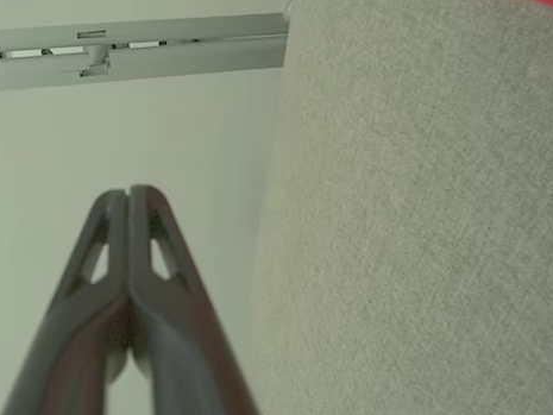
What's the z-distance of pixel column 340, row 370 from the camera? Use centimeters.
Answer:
Approximately 35.4cm.
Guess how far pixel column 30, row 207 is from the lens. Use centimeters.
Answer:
The depth is 79.3cm.
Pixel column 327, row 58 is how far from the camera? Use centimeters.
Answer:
34.9cm or so.
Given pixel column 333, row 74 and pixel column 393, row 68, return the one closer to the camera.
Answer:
Pixel column 393, row 68 is nearer.
